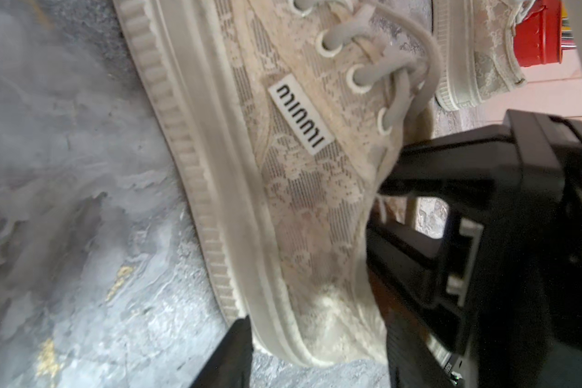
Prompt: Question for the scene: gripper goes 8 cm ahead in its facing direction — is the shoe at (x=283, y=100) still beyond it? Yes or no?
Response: no

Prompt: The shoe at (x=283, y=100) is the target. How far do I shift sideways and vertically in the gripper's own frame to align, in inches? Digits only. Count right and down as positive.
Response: (-0.5, -2.2)

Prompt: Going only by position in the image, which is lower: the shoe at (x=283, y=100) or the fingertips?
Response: the fingertips

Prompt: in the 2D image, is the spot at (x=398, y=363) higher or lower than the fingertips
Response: lower

